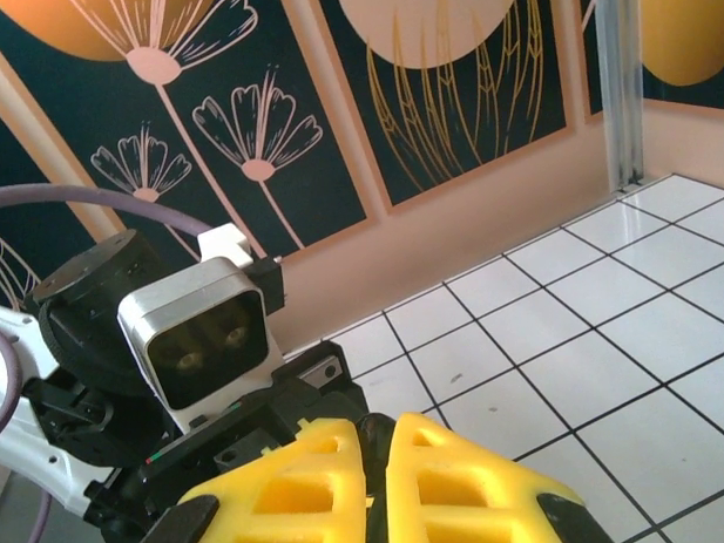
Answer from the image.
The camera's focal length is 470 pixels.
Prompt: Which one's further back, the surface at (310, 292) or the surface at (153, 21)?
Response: surface at (310, 292)

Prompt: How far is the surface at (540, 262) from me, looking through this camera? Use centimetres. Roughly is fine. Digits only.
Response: 65

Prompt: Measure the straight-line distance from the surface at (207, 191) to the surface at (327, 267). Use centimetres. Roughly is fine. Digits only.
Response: 21

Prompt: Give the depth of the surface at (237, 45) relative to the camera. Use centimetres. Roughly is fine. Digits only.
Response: 56

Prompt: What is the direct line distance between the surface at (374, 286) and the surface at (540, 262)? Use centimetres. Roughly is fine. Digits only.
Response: 26

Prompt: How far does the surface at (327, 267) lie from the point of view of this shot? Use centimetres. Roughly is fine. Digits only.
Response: 72

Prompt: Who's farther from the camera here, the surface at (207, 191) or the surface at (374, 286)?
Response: surface at (374, 286)

